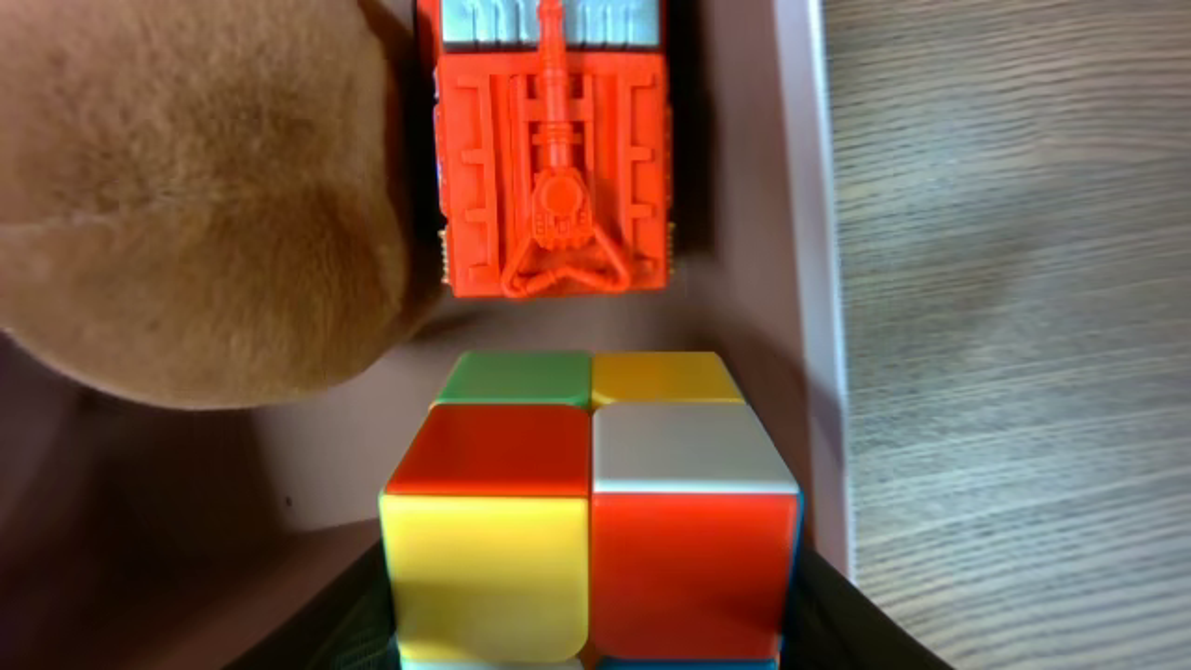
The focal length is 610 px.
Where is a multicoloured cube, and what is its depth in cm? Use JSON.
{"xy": [592, 495], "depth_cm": 7.1}
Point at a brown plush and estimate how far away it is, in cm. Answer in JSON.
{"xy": [209, 287], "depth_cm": 10.1}
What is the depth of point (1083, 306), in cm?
21.5
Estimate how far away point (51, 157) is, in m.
0.090
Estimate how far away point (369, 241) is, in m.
0.120
